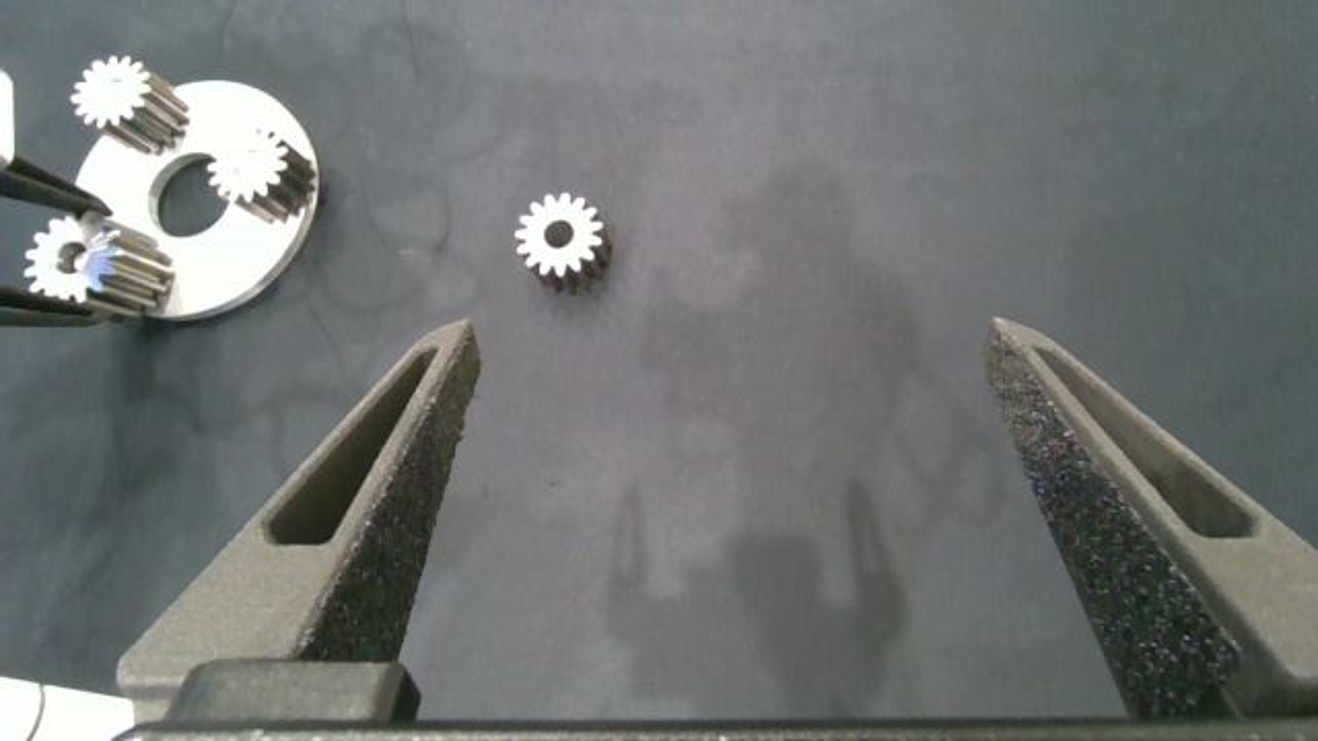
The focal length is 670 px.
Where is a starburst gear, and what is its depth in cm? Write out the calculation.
Pixel: (565, 248)
Edges: (537, 202), (590, 281)
Apparent size = √((590 - 537)² + (281 - 202)²) = 95 px
Actual size ≈ 4.5 cm
Distance from the camera = focal length × actual size / apparent size = 670 × 4.5 / 95 = 31.7 cm
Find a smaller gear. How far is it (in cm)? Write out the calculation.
Pixel: (262, 173)
Edges: (243, 206), (286, 143)
Apparent size = √((286 - 243)² + (206 - 143)²) = 76 px
Actual size ≈ 3.8 cm
Distance from the camera = focal length × actual size / apparent size = 670 × 3.8 / 76 = 33.5 cm
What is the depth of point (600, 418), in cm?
32.3
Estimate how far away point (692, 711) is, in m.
0.291
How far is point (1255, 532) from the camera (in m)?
0.078
